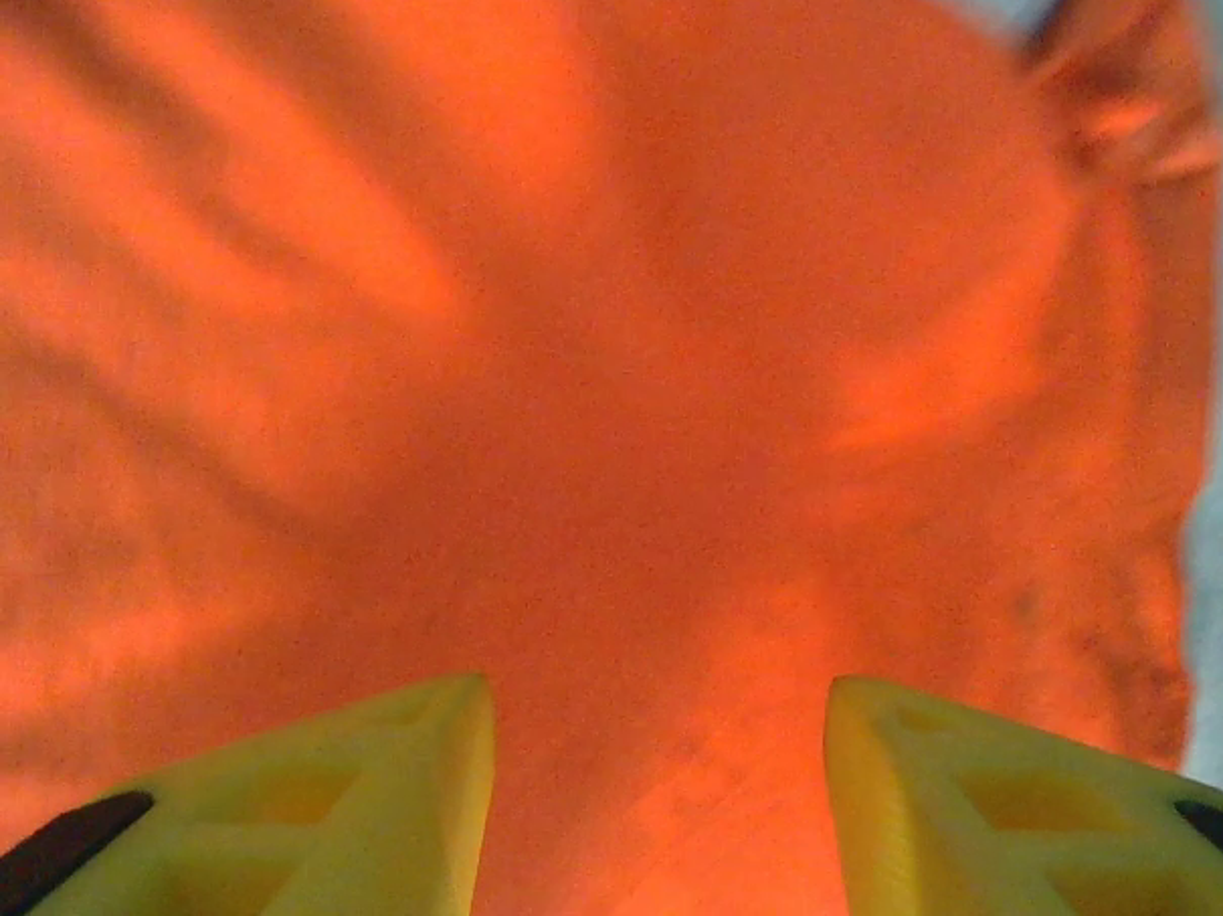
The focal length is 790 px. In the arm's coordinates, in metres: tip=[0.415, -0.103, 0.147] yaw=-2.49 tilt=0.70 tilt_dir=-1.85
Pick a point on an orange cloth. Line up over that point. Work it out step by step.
Orange cloth: pixel (668, 338)
Spot straight below the gripper: (376, 529)
Error right in the picture ≈ 0.087 m
Error up in the picture ≈ 0.050 m
Picture right, in the arm's axes = (cos(yaw), sin(yaw)) = (cos(-2.49), sin(-2.49)) = (-0.795, -0.606)
Picture up, in the arm's axes = (-sin(yaw), cos(yaw)) = (0.606, -0.795)
Move = error right * picture right + error up * picture up = 0.087 * (-0.795, -0.606) + 0.050 * (0.606, -0.795) = (-0.039, -0.092) m
New position = tip + move = (0.415, -0.103) + (-0.039, -0.092) = (0.376, -0.195) m
Length of the move = sqrt((-0.039)^2 + (-0.092)^2) = 0.100 m
Lined up already (within 0.02 m)? 0.100 >= 0.02, so no
